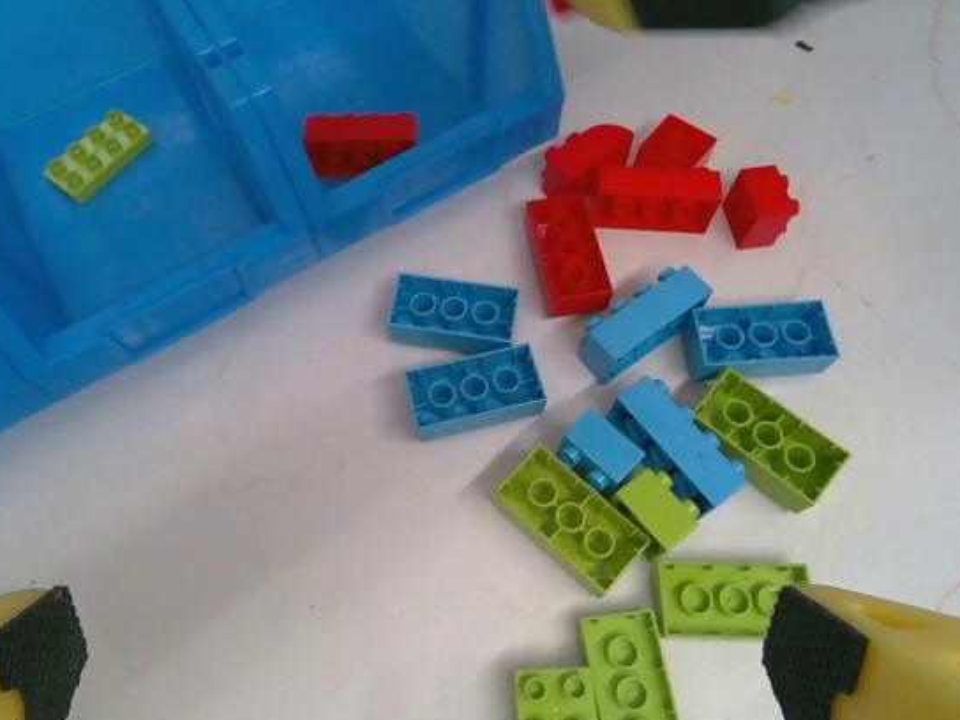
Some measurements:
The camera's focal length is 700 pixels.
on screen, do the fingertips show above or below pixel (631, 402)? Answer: Below.
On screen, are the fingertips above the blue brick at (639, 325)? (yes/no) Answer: No.
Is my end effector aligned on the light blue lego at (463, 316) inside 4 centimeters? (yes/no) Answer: No.
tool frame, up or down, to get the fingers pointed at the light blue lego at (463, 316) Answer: Down.
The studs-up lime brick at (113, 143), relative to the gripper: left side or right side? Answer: Left.
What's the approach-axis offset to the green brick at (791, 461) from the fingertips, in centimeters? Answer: 20.0 centimeters.
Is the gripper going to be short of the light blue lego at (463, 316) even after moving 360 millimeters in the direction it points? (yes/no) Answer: No.
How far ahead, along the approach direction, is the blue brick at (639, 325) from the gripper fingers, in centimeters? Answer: 24.1 centimeters.
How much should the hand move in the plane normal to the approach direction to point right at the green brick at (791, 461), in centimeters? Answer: Right by 17.5 centimeters, then down by 10.7 centimeters.
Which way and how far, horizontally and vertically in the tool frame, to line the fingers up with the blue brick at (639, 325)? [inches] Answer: Right by 4.3 inches, then down by 2.2 inches.
